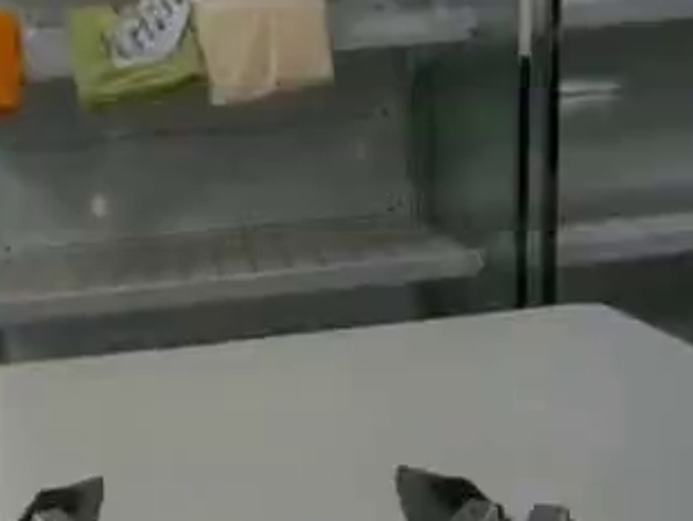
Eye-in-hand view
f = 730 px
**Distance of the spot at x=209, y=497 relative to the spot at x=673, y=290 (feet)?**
5.1 feet.

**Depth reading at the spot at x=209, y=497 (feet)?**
1.2 feet.

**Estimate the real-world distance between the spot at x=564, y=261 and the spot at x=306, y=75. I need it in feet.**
1.7 feet.

